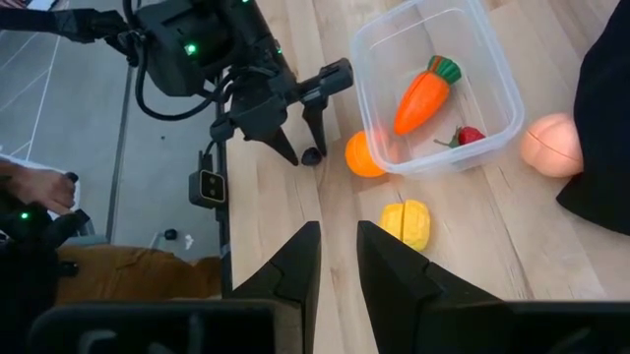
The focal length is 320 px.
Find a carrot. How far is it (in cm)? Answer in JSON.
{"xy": [427, 92], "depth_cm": 32.9}
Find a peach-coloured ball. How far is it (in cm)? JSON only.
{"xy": [549, 144], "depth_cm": 25.4}
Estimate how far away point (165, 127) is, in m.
2.19
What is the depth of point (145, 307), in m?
0.03
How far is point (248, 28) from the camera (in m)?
0.30
